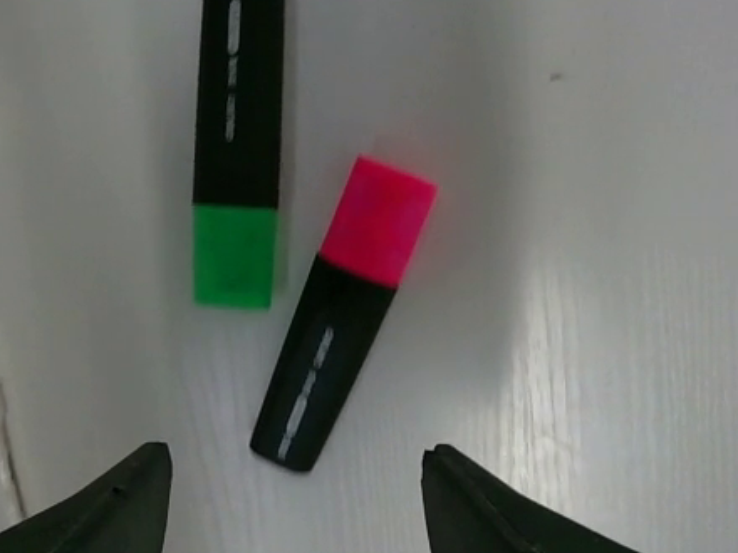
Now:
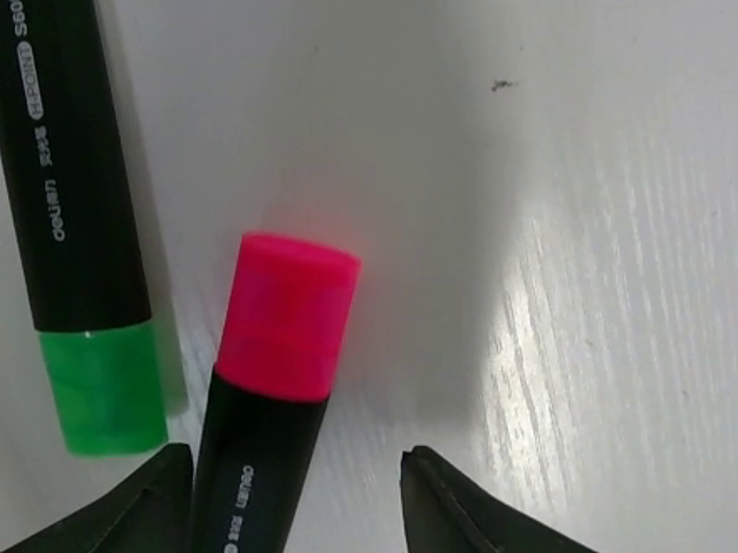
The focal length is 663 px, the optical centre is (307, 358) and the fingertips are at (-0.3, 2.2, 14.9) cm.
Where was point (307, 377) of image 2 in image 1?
[386, 266]
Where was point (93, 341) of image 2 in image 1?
[232, 217]
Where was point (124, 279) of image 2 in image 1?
[265, 177]
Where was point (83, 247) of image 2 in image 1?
[242, 147]
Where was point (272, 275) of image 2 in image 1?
[373, 187]
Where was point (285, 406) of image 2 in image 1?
[366, 285]
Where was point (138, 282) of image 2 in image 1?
[273, 181]
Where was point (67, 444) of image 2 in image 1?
[195, 295]
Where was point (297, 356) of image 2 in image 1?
[381, 248]
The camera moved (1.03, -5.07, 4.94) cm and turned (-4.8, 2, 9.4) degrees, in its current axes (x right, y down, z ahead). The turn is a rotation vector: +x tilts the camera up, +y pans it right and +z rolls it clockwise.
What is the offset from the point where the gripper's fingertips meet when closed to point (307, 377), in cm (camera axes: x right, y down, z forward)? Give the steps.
Same point in image 1: (386, 266)
Lens distortion: small
Corrected for the turn = (386, 266) rotated by (4.8, -2, -9.4) degrees = (343, 199)
Shift in y = 199 - 377 = -178 px
Pixels from centre = 199 - 358 = -159 px
Depth = (focal length × move down - pixels from centre × move ahead) / shift = (663 × (-5.07) - (-159) × 4.94) / (-178) = (-3361.41 - (-785.46)) / (-178) = -2575.95 / (-178) = 14.5 cm
Right of the camera = (x - centre x) × depth / focal length = (307 - 307) × 14.5 / 663 = 0.0 cm
Down from the camera = (y - centre y) × depth / focal length = (377 - 358) × 14.5 / 663 = 0.4 cm
From the fingertips = (right, down, depth) - fingertips = (0.0, 0.4, 14.5) - (-0.3, 2.2, 14.9) = (0.3, -1.8, -0.4) cm
Between the fingers? maybe
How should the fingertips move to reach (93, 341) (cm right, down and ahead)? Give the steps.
Same point in image 1: (232, 217)
Lens distortion: small
Corrected for the turn = (232, 217) rotated by (4.8, -2, -9.4) degrees = (179, 174)
Shift in y = 174 - 341 = -167 px
Pixels from centre = 174 - 358 = -184 px
Depth = (focal length × move down - pixels from centre × move ahead) / shift = (663 × (-5.07) - (-184) × 4.94) / (-167) = (-3361.41 - (-908.96)) / (-167) = -2452.45 / (-167) = 14.7 cm
Right of the camera = (x - centre x) × depth / focal length = (93 - 307) × 14.7 / 663 = -4.7 cm
Down from the camera = (y - centre y) × depth / focal length = (341 - 358) × 14.7 / 663 = -0.4 cm
From the fingertips = (right, down, depth) - fingertips = (-4.7, -0.4, 14.7) - (-0.3, 2.2, 14.9) = (-4.4, -2.6, -0.2) cm
Between the fingers? no
